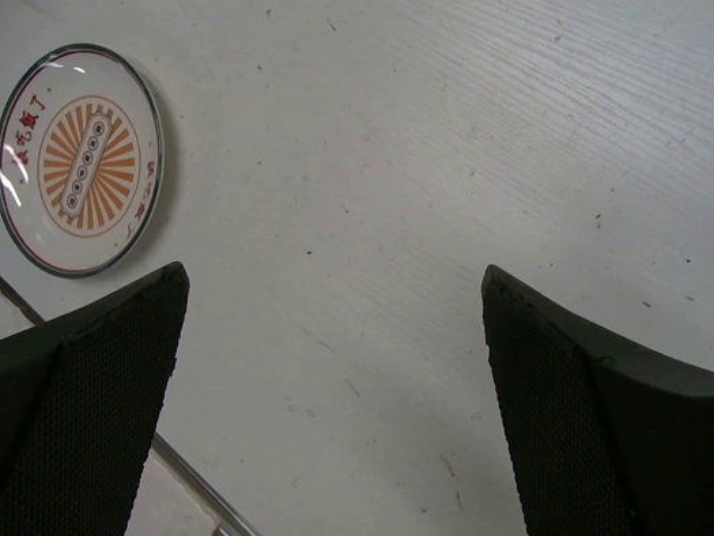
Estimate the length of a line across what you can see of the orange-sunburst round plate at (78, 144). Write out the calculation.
Actual span ≈ 20.2 cm
Edges: (78, 45), (78, 276)
Apparent span = 276 − 45 = 231 px
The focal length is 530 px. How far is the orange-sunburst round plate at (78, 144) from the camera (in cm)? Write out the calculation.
Depth = focal length × actual span ÷ apparent span = 530 × 20.2 ÷ 231 = 46.3 cm
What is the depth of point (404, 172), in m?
0.365
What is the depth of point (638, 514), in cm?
7.1
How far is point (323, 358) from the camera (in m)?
0.387
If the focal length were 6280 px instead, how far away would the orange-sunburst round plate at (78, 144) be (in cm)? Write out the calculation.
Depth = focal length × actual span ÷ apparent span = 6280 × 20.2 ÷ 231 = 549.2 cm
